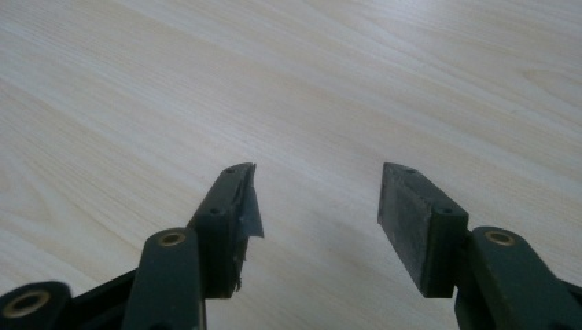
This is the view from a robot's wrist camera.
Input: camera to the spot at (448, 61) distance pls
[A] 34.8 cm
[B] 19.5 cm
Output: B
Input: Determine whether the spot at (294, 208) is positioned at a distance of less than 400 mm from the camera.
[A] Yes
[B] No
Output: A
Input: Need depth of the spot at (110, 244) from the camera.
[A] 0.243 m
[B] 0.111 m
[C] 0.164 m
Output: C
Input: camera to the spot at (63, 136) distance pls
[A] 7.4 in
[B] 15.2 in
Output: A
